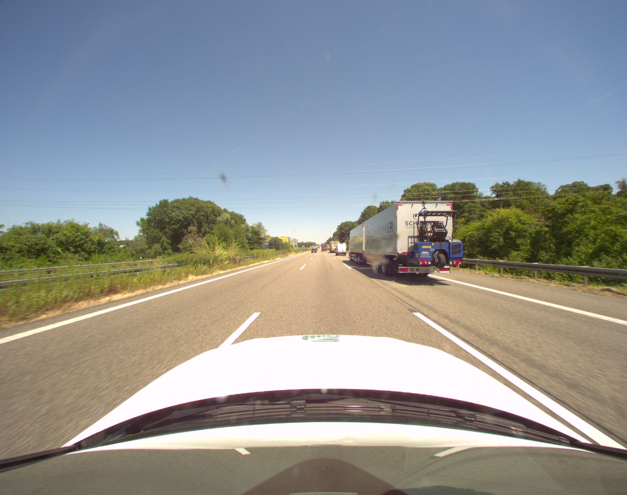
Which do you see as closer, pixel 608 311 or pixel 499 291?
pixel 608 311

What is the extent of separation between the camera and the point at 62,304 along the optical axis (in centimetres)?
636

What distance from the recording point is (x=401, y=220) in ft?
32.2

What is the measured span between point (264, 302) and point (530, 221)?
59.8 ft

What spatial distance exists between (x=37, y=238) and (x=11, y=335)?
32600 millimetres

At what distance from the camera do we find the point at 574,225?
1172 centimetres

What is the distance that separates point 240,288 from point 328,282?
372cm

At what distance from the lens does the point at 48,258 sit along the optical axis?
86.7 feet

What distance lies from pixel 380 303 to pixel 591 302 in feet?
18.6

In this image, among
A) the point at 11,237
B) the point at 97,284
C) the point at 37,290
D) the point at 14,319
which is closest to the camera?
the point at 14,319

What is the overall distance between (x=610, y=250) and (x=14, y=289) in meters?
21.5

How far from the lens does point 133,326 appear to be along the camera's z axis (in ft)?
15.8

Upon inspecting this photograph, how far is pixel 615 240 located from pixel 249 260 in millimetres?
24971

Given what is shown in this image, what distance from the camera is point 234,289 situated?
895 cm

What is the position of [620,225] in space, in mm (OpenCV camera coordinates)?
(15349, -1012, 11904)

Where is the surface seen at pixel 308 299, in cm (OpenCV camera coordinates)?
(-29, 158, 698)

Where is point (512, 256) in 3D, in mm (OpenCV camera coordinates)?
(12433, 658, 15010)

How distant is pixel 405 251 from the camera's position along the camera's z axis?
9467mm

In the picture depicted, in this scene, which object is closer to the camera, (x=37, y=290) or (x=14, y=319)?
(x=14, y=319)

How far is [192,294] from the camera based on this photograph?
8095 millimetres

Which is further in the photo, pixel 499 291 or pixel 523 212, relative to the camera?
pixel 523 212

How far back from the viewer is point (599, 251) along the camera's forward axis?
1078cm

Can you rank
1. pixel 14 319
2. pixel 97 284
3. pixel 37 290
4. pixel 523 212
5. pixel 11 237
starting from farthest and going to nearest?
1. pixel 11 237
2. pixel 523 212
3. pixel 97 284
4. pixel 37 290
5. pixel 14 319
